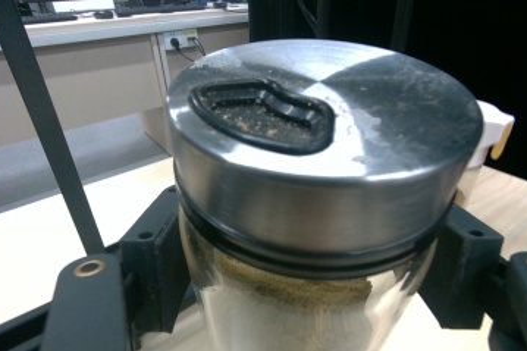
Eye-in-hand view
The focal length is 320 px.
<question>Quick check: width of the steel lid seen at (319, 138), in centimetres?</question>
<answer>I'd estimate 5.1 cm.</answer>
